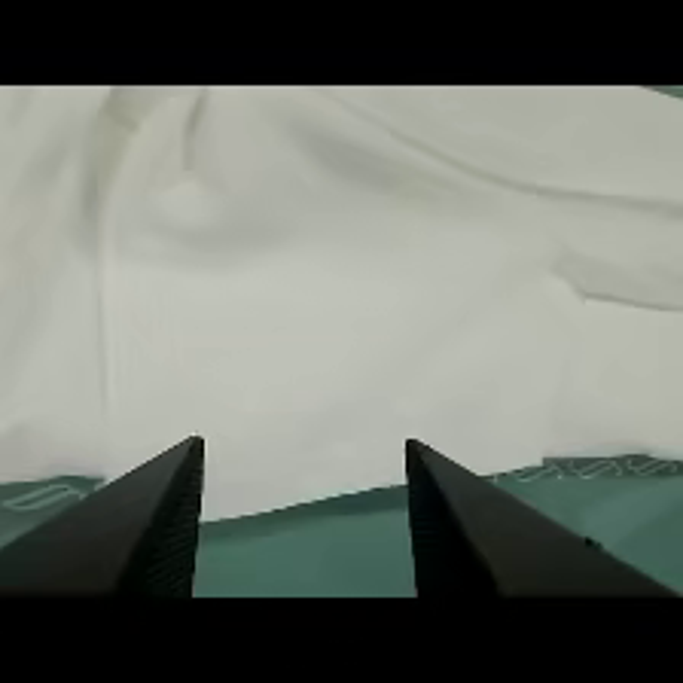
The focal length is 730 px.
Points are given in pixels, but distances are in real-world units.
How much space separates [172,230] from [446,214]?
0.108m

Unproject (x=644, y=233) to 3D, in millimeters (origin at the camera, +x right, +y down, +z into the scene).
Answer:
(145, -53, 325)

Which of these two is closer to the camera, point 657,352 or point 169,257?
point 169,257

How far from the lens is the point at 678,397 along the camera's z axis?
34.9 cm

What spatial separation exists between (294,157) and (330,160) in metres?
0.014

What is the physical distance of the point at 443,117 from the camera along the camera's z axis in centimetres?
28.1

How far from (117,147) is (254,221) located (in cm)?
5.2

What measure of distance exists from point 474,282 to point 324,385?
7.5cm

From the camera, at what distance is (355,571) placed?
300 millimetres

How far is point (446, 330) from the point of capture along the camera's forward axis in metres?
0.297

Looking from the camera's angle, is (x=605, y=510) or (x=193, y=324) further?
(x=605, y=510)

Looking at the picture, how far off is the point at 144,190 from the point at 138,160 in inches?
0.40

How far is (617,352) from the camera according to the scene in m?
0.331

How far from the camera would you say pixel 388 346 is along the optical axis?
289 millimetres

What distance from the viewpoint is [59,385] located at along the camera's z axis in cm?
24.8

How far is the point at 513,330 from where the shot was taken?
30.9cm

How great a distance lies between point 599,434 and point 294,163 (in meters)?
0.188

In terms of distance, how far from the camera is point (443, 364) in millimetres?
300

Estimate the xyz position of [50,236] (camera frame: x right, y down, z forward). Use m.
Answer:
(-0.087, -0.038, 0.239)

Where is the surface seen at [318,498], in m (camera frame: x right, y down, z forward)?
(0.000, 0.057, 0.289)
